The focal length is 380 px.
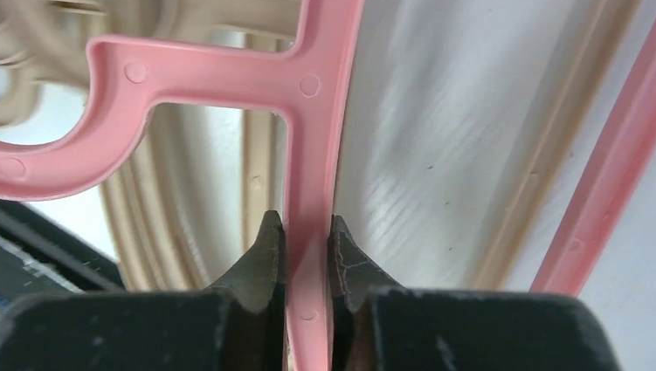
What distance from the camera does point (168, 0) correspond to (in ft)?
0.559

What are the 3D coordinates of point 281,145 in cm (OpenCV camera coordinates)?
(-2.4, -2.0, 19.1)

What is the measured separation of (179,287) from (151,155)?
9.1 cm

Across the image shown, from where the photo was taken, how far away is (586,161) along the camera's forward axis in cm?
16.8

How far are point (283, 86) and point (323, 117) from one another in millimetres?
14

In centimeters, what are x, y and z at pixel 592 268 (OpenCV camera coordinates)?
(12.5, 3.9, 18.2)

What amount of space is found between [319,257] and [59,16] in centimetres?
18.3

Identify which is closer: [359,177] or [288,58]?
[288,58]

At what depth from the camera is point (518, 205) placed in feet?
0.594

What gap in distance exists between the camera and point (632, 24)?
0.479ft

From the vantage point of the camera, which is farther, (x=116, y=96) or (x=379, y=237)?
(x=379, y=237)

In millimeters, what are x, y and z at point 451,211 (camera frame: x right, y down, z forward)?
(61, 13, 189)

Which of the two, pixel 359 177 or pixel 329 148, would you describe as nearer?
pixel 329 148

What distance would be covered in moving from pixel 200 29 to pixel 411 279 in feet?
0.539

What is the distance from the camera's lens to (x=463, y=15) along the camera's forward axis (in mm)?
156

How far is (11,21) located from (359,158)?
19.3cm

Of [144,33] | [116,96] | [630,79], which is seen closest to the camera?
[116,96]

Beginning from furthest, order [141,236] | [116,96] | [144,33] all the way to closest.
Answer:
1. [141,236]
2. [144,33]
3. [116,96]

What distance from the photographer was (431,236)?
7.73 inches

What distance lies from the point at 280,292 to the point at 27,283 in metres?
0.304

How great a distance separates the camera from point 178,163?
8.25 inches

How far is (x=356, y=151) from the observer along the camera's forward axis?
0.616ft

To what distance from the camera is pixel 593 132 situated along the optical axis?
16.3 centimetres
